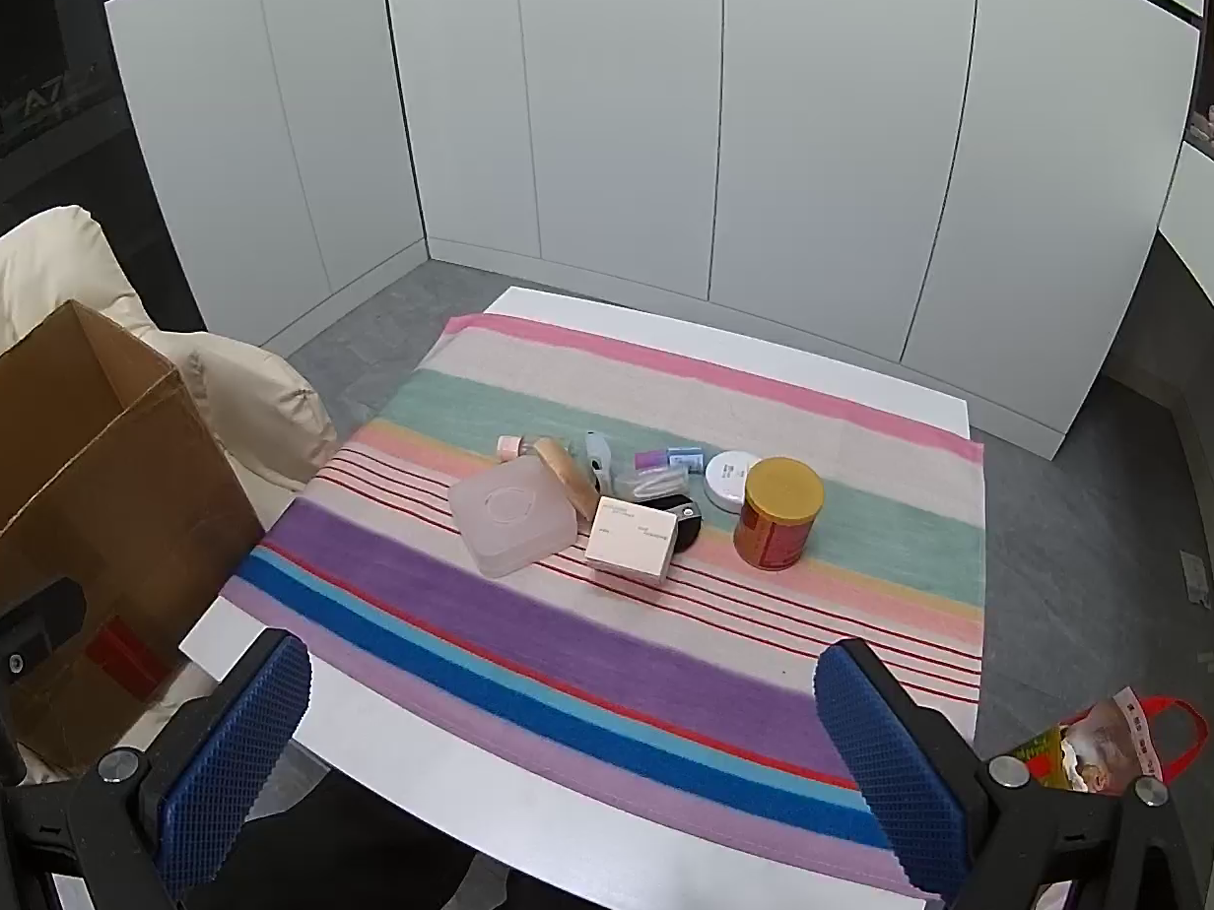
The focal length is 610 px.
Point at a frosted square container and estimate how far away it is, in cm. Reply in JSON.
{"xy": [509, 523], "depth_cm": 43.1}
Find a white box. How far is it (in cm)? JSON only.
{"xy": [634, 542], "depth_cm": 37.9}
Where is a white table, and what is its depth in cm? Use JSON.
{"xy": [656, 886], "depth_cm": 27.3}
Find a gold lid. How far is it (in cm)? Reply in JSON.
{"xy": [775, 514], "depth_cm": 37.5}
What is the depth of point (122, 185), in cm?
89.2
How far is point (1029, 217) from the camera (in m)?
0.789
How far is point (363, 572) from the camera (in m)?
0.436
